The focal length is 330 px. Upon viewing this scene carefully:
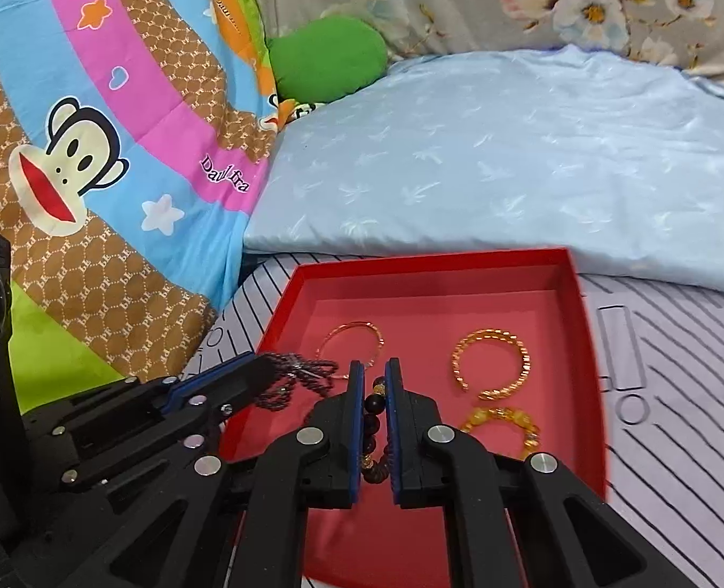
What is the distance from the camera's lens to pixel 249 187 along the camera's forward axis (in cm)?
49.7

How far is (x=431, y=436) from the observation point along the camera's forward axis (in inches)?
3.03

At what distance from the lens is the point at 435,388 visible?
0.767ft

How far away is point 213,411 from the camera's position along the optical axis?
118mm

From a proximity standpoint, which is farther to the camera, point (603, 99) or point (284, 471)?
point (603, 99)

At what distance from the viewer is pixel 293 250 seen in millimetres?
384

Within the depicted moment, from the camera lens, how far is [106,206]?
333mm

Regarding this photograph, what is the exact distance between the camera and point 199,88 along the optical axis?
465mm

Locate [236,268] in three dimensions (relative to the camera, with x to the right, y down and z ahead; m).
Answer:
(-0.166, -0.034, 0.415)

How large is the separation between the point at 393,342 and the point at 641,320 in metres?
0.22

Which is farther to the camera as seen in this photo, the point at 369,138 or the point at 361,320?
the point at 369,138

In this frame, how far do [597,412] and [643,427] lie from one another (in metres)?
0.07

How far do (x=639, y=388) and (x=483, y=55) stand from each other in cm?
89.3

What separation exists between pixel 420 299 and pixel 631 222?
0.22 metres

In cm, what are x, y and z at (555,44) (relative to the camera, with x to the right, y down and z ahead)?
(52.2, -68.8, 59.2)

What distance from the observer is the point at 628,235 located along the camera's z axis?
0.22 m

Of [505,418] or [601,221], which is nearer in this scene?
[505,418]
